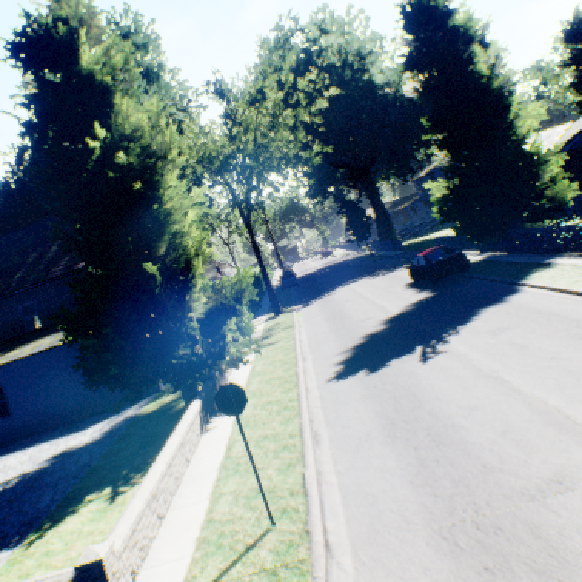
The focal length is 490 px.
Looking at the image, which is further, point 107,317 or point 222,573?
point 107,317

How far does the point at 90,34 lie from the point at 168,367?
40.9 feet

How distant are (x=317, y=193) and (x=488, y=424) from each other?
64988 millimetres

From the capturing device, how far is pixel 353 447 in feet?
34.3

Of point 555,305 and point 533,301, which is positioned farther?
point 533,301

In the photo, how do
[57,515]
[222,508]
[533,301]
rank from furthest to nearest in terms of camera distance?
[533,301], [57,515], [222,508]

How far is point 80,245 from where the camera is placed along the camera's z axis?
16056mm

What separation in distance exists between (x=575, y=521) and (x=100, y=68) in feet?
56.3

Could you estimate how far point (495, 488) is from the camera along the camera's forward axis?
7685 mm

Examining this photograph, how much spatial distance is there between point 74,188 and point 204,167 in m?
20.0

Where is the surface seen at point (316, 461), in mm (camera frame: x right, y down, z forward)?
(438, 3337, 10368)

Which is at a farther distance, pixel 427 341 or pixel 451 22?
pixel 451 22

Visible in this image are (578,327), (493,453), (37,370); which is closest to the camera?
(493,453)

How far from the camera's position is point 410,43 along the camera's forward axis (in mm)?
26772

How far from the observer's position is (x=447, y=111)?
26.3 meters

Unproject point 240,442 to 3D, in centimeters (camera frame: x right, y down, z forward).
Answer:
(-129, 362, 1233)

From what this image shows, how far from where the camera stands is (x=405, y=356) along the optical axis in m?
15.5

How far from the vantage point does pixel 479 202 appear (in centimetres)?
2697

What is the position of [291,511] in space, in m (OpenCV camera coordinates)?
(-0.05, 3.55, 8.49)

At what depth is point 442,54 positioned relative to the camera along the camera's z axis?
25696 mm

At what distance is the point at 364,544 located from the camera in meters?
7.34

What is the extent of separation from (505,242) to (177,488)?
23.8 m

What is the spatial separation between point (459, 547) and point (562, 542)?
44.4 inches
